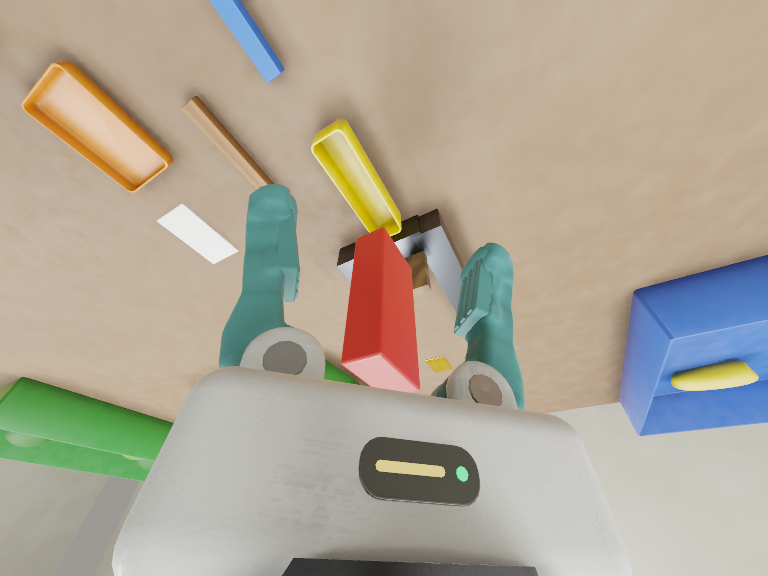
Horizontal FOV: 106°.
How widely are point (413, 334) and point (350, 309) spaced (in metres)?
0.078

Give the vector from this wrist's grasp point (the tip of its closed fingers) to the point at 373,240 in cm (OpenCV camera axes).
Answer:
(-1.3, -3.3, 20.9)

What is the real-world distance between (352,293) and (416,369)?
0.323ft

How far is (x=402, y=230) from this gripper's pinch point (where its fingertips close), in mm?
382

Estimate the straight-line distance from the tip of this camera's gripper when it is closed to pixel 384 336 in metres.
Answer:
0.135

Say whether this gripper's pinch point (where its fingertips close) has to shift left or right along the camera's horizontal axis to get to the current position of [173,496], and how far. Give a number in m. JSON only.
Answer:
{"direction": "left", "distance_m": 0.026}

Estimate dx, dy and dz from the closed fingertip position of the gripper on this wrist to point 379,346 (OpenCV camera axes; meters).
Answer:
(-0.005, 0.069, 0.110)

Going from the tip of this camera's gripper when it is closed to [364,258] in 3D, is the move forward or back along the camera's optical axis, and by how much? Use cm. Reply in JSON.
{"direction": "forward", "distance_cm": 19.6}

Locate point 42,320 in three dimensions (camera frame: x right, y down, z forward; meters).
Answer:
(-0.894, 0.085, 0.753)

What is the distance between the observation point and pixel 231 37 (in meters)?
0.331

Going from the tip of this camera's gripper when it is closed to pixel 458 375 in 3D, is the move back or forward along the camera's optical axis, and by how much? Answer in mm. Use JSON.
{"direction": "back", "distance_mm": 47}

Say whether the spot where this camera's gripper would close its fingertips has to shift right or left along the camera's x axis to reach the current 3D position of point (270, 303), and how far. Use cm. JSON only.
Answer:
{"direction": "left", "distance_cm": 3.1}

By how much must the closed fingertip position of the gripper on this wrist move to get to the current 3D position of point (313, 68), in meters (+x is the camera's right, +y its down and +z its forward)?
(-0.087, -0.246, 0.230)

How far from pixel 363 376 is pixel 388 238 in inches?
6.39

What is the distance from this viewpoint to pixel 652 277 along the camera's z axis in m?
0.608

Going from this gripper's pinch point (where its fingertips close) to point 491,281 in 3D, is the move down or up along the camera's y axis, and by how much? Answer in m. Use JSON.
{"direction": "down", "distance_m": 0.019}

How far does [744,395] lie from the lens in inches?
36.71

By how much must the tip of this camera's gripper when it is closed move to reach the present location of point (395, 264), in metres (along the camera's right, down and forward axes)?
(0.012, -0.005, 0.210)

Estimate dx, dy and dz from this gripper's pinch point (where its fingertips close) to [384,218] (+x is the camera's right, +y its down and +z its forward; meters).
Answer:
(0.000, -0.100, 0.384)

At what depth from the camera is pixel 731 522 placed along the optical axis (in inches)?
53.56
